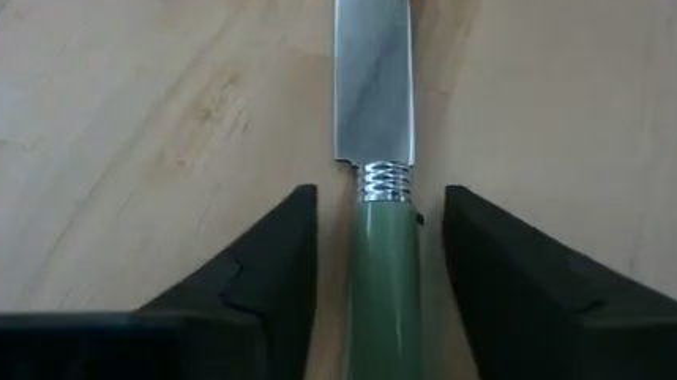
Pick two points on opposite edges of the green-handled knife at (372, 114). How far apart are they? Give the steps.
Real span ≈ 1.8 cm
Opposite edges: (335, 116), (413, 113)
Apparent span = √((413 − 335)² + (116 − 113)²) = 78 px
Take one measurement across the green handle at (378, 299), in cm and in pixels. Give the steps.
Real span ≈ 1.3 cm
Opposite edges: (351, 299), (418, 299)
Apparent span = 418 − 351 = 67 px
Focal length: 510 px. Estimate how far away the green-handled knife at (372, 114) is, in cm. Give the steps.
Depth = focal length × real span / apparent span = 510 × 1.8 / 78 = 11.8 cm
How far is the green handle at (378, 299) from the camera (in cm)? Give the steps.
Depth = focal length × real span / apparent span = 510 × 1.3 / 67 = 9.9 cm
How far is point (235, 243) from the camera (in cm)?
7.6
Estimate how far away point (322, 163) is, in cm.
11.7
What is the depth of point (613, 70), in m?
0.125
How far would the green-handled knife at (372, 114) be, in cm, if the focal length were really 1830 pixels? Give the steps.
Depth = focal length × real span / apparent span = 1830 × 1.8 / 78 = 42.2 cm
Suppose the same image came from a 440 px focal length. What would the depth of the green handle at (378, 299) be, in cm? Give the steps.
Depth = focal length × real span / apparent span = 440 × 1.3 / 67 = 8.5 cm
